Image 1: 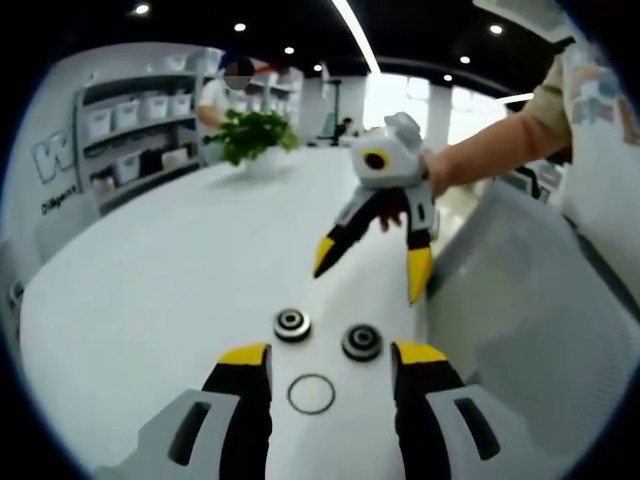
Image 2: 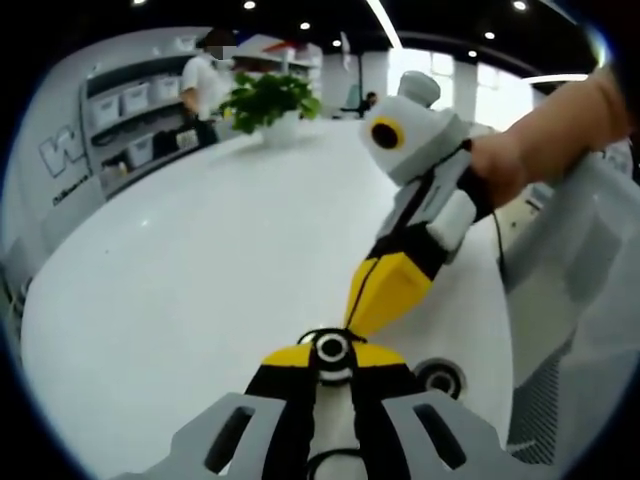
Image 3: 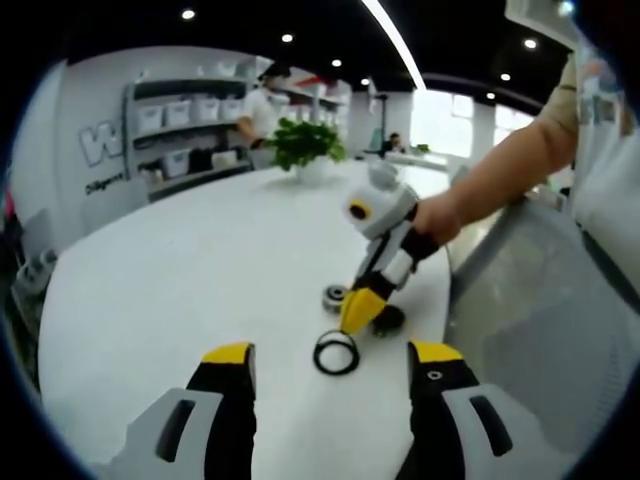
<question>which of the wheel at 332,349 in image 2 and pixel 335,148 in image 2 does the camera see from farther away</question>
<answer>pixel 335,148 in image 2</answer>
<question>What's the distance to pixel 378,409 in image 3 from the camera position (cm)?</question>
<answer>around 15.4 centimeters</answer>
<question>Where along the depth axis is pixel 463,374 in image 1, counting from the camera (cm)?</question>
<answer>around 17.8 centimeters</answer>
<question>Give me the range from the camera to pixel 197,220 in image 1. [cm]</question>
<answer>around 47.2 centimeters</answer>
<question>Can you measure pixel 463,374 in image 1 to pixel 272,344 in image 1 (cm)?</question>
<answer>around 22.7 centimeters</answer>
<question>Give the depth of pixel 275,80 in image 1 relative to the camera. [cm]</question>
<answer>around 277.0 centimeters</answer>
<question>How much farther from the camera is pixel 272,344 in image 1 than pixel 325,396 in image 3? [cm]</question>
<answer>4.5 centimeters</answer>
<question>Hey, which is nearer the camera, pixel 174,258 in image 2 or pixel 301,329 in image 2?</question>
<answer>pixel 301,329 in image 2</answer>
